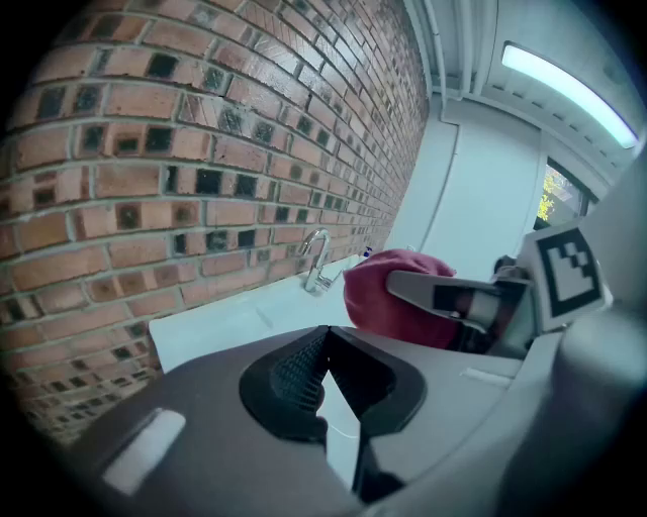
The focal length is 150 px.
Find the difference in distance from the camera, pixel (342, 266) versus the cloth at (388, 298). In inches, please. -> 26 inches
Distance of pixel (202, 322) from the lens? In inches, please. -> 11 inches
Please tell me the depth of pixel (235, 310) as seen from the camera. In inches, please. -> 14 inches
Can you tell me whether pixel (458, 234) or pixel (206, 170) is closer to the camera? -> Pixel (206, 170)
